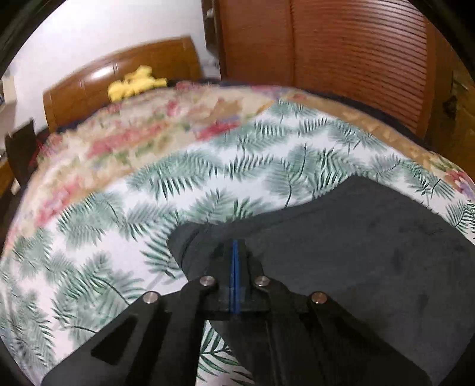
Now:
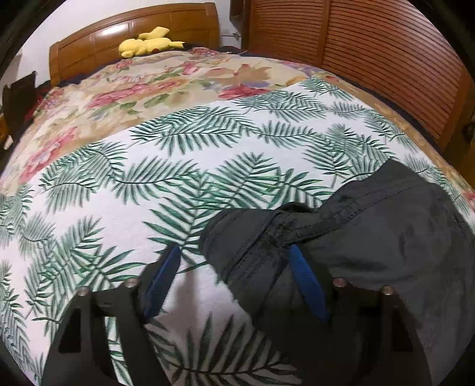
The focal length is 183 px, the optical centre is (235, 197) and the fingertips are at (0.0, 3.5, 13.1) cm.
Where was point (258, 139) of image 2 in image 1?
[224, 175]
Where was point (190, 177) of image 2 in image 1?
[170, 215]
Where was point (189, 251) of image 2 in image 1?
[171, 269]
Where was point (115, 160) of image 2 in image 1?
[116, 206]
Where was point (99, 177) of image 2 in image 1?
[106, 220]
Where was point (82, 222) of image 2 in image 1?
[96, 255]
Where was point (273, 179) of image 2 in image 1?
[232, 208]
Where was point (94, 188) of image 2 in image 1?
[103, 230]
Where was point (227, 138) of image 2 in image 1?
[199, 178]
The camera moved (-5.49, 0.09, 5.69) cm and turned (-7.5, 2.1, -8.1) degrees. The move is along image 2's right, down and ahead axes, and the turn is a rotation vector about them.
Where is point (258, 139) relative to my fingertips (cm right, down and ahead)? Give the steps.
In image 1: (224, 175)
Lens distortion: small
Corrected for the turn = (224, 175) rotated by (7.5, -2.1, 8.1) degrees = (222, 148)
Parallax in x = 222 − 258 = -36 px
Pixels from centre = 222 − 235 = -13 px
Depth = (focal length × move right − pixels from centre × move ahead) / parallax = (183 × (-5.49) − (-13) × 5.69) / (-36) = (-1004.67 − (-73.97)) / (-36) = -930.7 / (-36) = 25.9 cm
Right of the camera ≈ 3.3 cm
Down from the camera ≈ -8.7 cm
From the fingertips = (right, down, depth) − fingertips = (3.3, -8.7, 25.9) − (0.0, 3.5, 13.1) = (3.3, -12.2, 12.8) cm
Is that point where the fingertips would close? no
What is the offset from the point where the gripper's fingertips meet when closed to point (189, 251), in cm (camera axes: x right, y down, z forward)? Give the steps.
In image 1: (171, 269)
Lens distortion: too large to triangulate
Estimated depth ≈ 14.2 cm
Right of the camera ≈ -3.8 cm
Down from the camera ≈ 4.4 cm
From the fingertips = (right, down, depth) − fingertips = (-3.8, 4.4, 14.2) − (0.0, 3.5, 13.1) = (-3.8, 0.9, 1.1) cm
Is that point where the fingertips would close? maybe
